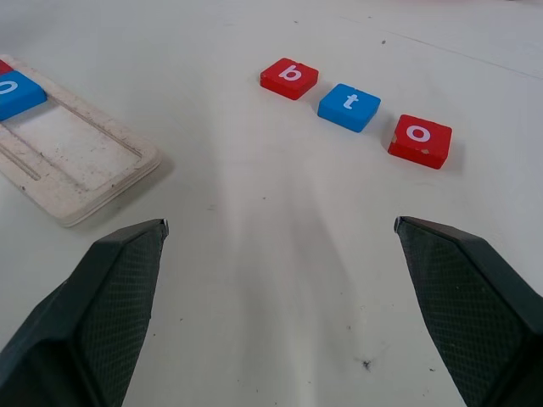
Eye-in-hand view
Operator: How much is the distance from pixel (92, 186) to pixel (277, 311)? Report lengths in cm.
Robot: 11 centimetres
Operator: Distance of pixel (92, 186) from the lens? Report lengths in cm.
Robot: 16 centimetres
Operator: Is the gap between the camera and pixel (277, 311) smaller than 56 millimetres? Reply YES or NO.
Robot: NO
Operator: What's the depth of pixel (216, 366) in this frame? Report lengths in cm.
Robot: 12 centimetres
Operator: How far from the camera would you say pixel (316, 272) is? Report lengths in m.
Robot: 0.14 metres
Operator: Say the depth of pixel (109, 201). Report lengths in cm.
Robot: 16 centimetres
